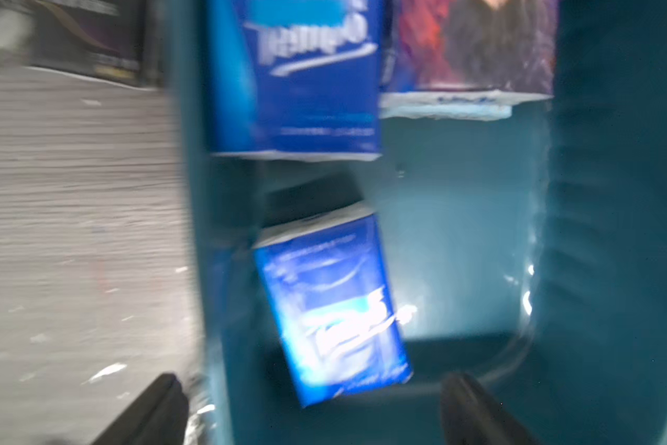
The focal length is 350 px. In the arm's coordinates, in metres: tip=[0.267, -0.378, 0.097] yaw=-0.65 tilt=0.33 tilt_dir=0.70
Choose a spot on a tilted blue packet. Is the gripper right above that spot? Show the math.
Tilted blue packet: at (333, 313)
Where the gripper would land: (297, 314)
Error right in the picture: about 0.014 m
Error up in the picture: about 0.000 m
Picture right, in the arm's axes = (cos(yaw), sin(yaw)) = (cos(-0.65), sin(-0.65)) = (0.796, -0.605)
Picture up, in the arm's axes = (-sin(yaw), cos(yaw)) = (0.605, 0.796)
Move = error right * picture right + error up * picture up = 0.014 * (0.796, -0.605) + 0.000 * (0.605, 0.796) = (0.011, -0.008) m
Goal = tip + move = (0.267, -0.378) + (0.011, -0.008) = (0.278, -0.386) m
Distance to move = sqrt(0.011^2 + (-0.008)^2) = 0.014 m
Lined up (within 0.02 m)? 0.014 < 0.02, so yes
